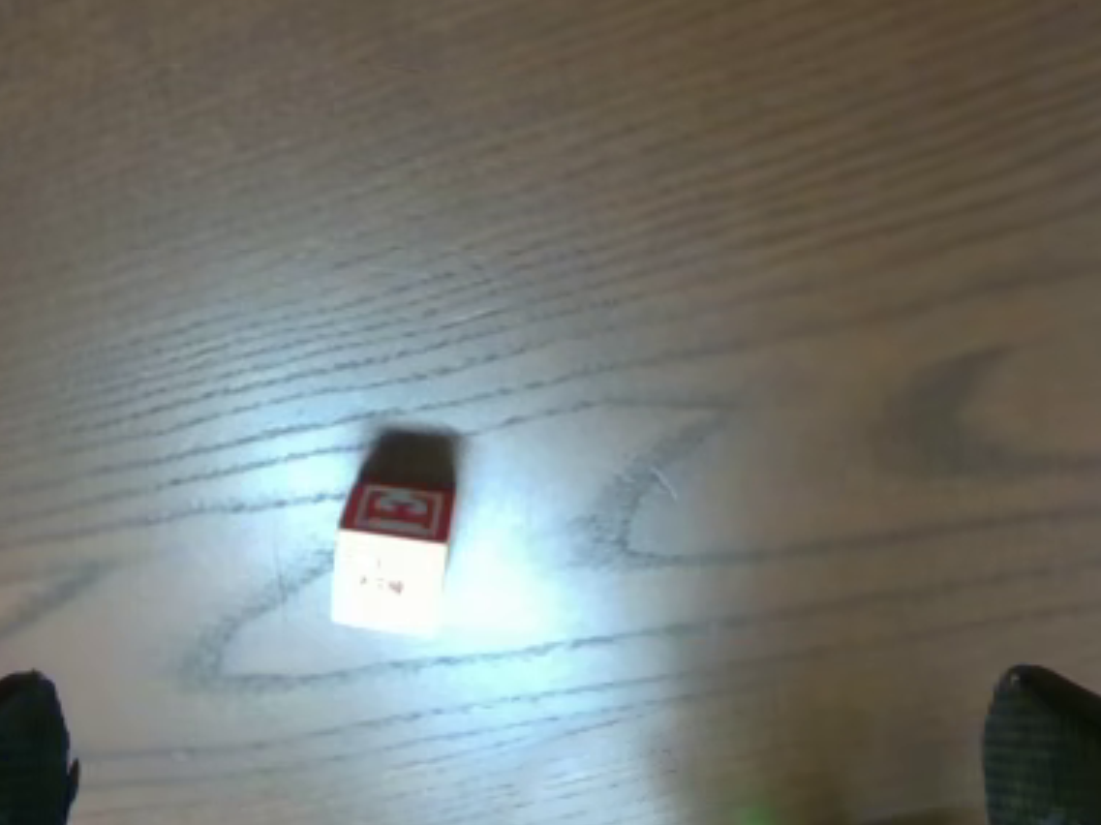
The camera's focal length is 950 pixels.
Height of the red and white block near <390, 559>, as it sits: 31 mm
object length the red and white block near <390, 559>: 40 mm
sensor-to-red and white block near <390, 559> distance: 253 mm
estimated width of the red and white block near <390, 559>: 28 mm
